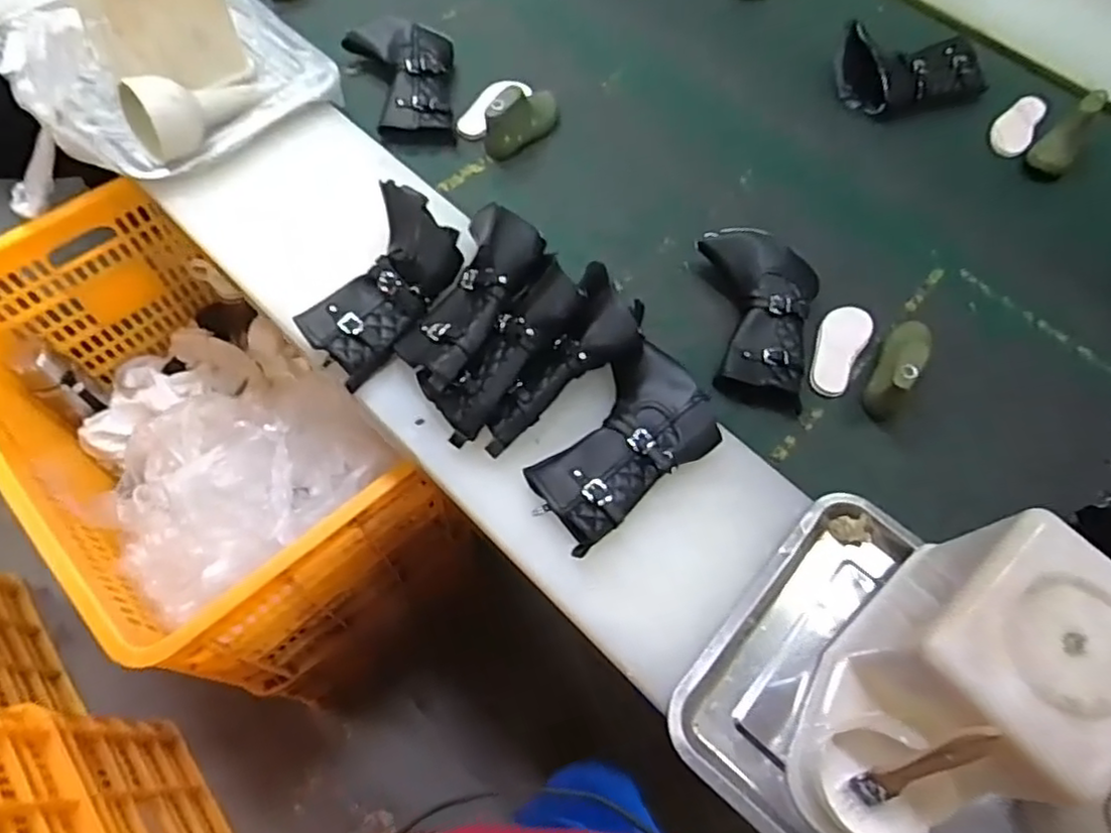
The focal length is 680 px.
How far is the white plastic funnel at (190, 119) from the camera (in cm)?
76.9
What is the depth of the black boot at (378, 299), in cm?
69.5
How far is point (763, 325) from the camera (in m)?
0.75
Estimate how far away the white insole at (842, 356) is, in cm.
79.1
